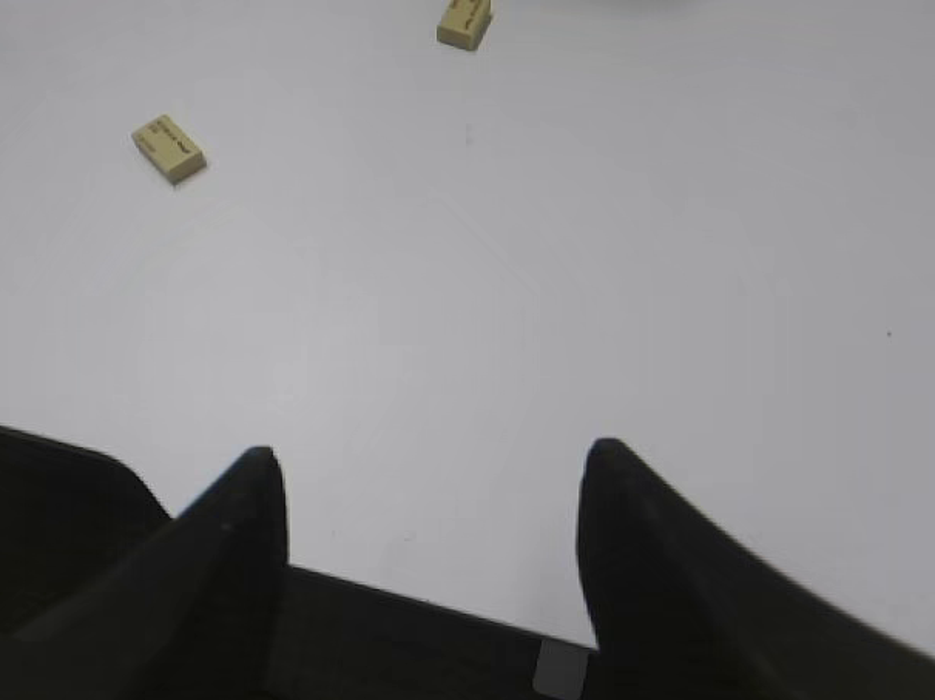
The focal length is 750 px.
Seen from the wrist camera, the eraser near <175, 154> is offset from the fingertips by 12.4 cm left.
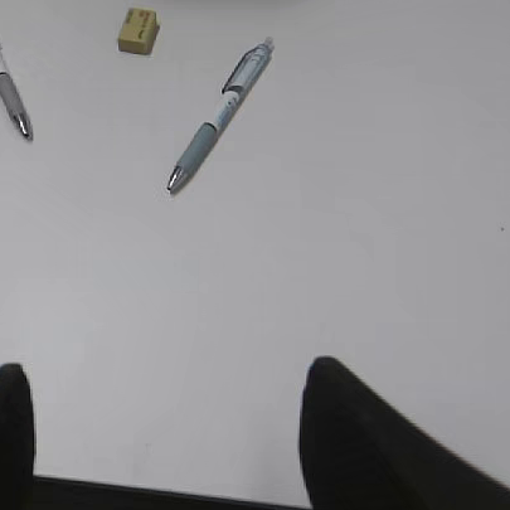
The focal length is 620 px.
Seen from the wrist camera, the pen near <256, 59> is offset from the fingertips by 6.6 cm right.
